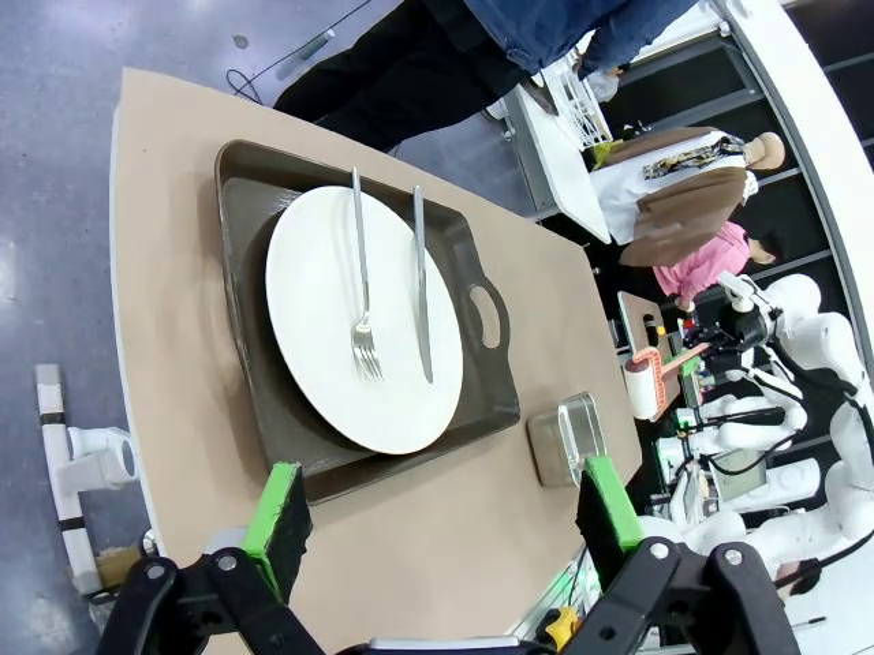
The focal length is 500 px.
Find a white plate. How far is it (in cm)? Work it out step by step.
Position in the image: (399, 415)
Edge pixels: (301, 196), (426, 445)
Size in the image = √((426 − 301)² + (445 − 196)²) = 279 px
Physical size ≈ 24.9 cm
Depth = focal length × physical size ÷ size in the image = 500 × 24.9 ÷ 279 = 44.6 cm
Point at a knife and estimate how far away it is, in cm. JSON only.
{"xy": [417, 191], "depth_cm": 54.0}
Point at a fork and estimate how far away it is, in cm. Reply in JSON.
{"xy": [362, 335], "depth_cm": 43.4}
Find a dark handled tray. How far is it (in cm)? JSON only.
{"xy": [260, 178], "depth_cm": 39.7}
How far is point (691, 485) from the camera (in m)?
2.318
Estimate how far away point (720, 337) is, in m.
0.749
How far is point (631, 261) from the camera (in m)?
2.030
